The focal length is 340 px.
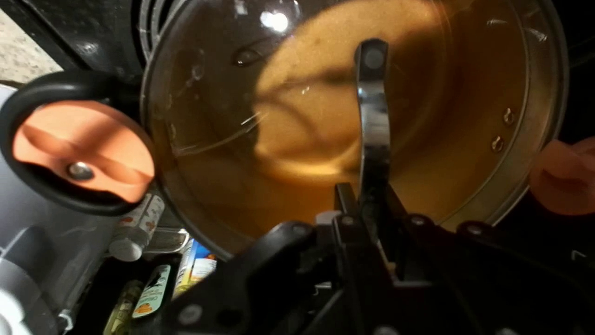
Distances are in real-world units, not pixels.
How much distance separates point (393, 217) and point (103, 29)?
0.331 m

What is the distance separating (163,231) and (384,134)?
488 millimetres

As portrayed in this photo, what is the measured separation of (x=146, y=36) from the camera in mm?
321

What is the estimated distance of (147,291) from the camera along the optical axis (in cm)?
53.4

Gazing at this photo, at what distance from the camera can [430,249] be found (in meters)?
0.102

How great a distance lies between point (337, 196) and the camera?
0.156 m

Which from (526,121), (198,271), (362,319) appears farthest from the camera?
(198,271)

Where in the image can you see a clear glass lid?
(302, 107)

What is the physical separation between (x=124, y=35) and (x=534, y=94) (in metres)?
0.340

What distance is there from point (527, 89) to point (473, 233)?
129 millimetres

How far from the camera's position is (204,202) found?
0.215 m

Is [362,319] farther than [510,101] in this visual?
No

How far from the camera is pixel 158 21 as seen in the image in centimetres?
31.3

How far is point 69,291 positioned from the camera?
0.348m

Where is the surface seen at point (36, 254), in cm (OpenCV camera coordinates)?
(-23.2, 7.5, 30.0)

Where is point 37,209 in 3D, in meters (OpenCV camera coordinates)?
(-0.244, 0.038, 0.319)

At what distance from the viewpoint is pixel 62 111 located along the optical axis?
0.158 metres

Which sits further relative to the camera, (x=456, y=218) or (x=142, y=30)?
(x=142, y=30)
